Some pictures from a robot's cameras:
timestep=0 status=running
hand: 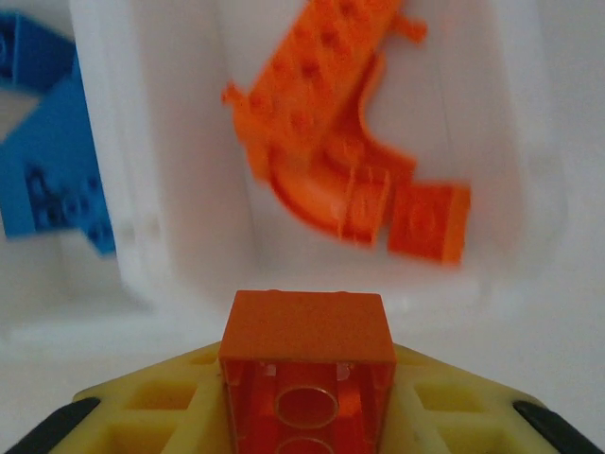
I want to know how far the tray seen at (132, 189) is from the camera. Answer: 4.6 in
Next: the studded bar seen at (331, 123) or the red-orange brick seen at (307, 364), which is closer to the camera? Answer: The red-orange brick
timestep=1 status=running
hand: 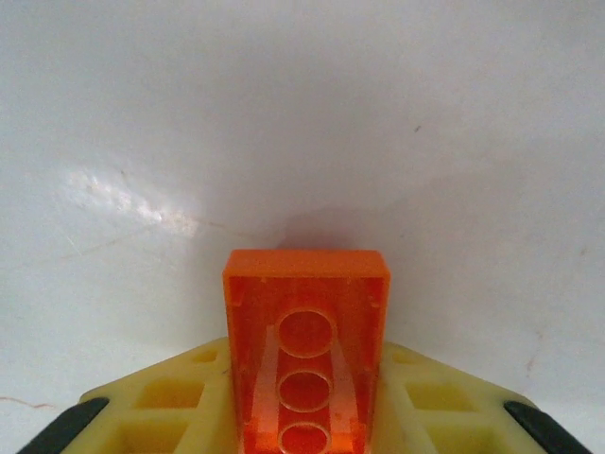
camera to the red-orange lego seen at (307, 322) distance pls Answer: 3.0 in
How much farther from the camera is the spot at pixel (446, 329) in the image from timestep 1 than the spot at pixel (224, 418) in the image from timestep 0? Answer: 1.0 in
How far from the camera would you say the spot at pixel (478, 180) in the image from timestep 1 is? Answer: 3.2 in
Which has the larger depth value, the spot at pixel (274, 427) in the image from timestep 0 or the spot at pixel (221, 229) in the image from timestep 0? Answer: The spot at pixel (221, 229) in the image from timestep 0
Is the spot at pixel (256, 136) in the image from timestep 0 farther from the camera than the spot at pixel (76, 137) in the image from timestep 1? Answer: Yes
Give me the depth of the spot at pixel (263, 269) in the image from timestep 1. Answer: 2.7 in
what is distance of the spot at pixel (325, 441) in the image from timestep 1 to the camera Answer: 3.5 in
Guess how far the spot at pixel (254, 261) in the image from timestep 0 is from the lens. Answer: 7.3 in
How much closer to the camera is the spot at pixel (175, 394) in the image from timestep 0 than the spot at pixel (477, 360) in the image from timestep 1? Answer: 1.1 in
